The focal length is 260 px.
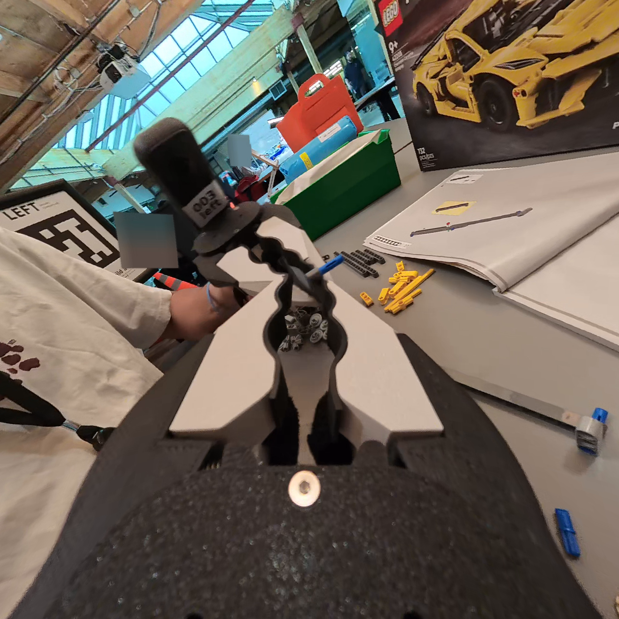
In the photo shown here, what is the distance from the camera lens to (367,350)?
0.286 feet

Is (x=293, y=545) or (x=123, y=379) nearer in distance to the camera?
(x=293, y=545)

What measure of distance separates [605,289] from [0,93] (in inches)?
222.97

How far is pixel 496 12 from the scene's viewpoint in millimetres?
282

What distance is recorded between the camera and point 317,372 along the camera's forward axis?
27.6cm

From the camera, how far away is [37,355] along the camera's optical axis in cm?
29.3

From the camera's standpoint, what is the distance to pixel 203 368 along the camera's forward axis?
81mm

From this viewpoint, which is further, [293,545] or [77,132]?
[77,132]

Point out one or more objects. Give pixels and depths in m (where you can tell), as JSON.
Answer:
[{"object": "open manual", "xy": [522, 228], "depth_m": 0.241}, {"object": "beam", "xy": [301, 280]}]

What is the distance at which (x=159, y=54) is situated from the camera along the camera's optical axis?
4794 millimetres

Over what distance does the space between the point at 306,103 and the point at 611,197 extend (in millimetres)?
1336

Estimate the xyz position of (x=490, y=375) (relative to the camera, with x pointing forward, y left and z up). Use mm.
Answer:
(181, -126, -46)

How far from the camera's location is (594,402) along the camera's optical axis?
0.142 meters

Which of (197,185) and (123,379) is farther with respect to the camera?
(123,379)

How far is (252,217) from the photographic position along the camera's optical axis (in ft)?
0.751

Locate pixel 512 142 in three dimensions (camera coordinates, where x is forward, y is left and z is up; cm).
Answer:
(34.9, -27.3, 22.5)

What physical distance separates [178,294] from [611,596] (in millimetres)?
511

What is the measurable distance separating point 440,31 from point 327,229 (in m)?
0.324
